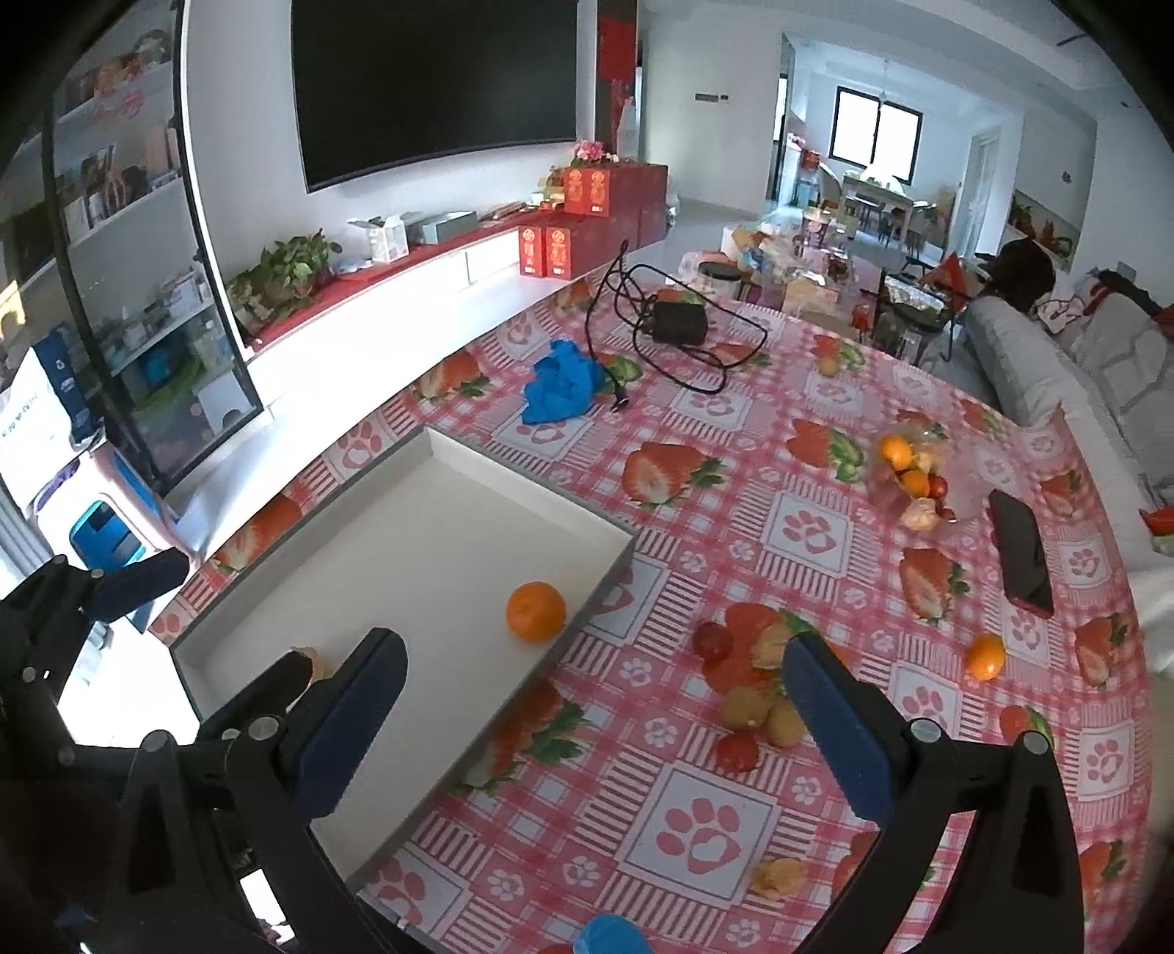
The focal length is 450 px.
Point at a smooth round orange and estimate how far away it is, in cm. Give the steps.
Position in the image: (536, 610)
Opposite edges: (505, 611), (566, 611)
Apparent size = 566 - 505 = 61 px
True size ~ 3.6 cm
Depth = focal length * true size / apparent size = 450 * 3.6 / 61 = 26.6 cm
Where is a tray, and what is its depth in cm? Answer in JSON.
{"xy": [425, 544], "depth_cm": 31.8}
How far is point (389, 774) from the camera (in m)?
0.203
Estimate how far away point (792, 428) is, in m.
0.424
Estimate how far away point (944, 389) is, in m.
0.513
